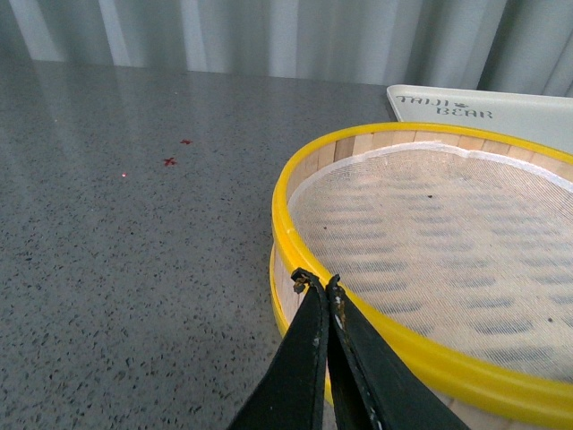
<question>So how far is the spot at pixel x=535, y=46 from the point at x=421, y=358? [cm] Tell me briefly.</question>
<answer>Roughly 63.1 cm in a straight line.</answer>
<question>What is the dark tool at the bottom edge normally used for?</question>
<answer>It is a gripper, normally used for grasping and moving objects.</answer>
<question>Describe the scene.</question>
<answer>A large round object with a yellow rim and a pale, striped face sits on a speckled grey surface. Dark gripper tips reach in from the bottom, close to its rim. A pale flat item with dark markings lies behind it, and there are a few small red marks on the surface.</answer>
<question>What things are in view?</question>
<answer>Yellow-rimmed round object, dark gripper tips, pale board, speckled grey surface.</answer>
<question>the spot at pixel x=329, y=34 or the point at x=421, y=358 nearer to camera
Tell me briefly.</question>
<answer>The nearer one is the point at x=421, y=358.</answer>
